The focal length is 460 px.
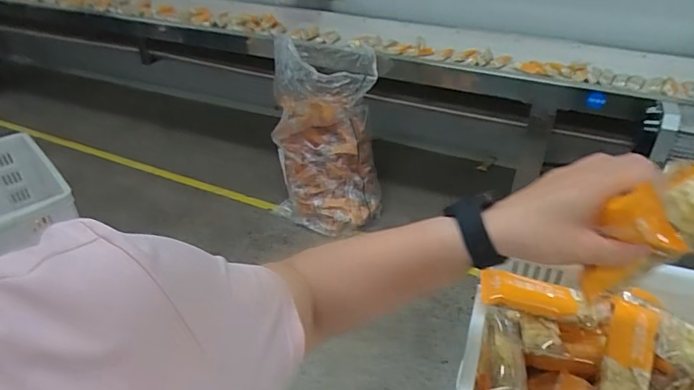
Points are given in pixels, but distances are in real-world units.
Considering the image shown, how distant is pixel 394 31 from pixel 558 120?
91.3 centimetres

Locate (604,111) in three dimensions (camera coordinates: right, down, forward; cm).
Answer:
(75.7, -24.4, 136.2)

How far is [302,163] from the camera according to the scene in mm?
1754

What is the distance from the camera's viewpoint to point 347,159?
1.75 metres

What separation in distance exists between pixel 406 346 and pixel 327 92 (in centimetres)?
84.9

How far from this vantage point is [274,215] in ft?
6.36

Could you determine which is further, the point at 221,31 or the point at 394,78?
the point at 221,31

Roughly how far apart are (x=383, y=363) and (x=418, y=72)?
96.8cm

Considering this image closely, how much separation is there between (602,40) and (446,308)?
127.9 cm

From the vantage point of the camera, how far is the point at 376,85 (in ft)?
5.46

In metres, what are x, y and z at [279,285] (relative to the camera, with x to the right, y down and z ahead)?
(-0.050, 0.067, 0.345)

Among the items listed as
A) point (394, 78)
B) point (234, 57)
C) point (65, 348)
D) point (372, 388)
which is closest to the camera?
point (65, 348)

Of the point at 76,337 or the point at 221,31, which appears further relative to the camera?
the point at 221,31

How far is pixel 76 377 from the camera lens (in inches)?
7.29

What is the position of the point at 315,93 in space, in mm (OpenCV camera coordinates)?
(-106, -346, 1580)

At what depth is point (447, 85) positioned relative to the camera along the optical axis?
1.57 m

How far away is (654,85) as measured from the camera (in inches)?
60.03

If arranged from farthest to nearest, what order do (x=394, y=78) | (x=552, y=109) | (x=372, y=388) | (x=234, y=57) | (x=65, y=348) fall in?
1. (x=234, y=57)
2. (x=394, y=78)
3. (x=552, y=109)
4. (x=372, y=388)
5. (x=65, y=348)

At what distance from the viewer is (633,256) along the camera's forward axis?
33.0 cm

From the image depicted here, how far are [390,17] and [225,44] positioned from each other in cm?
72.7

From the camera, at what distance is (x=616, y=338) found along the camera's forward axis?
429mm

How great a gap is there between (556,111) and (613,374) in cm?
121.4

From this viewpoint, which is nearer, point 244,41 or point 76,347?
point 76,347
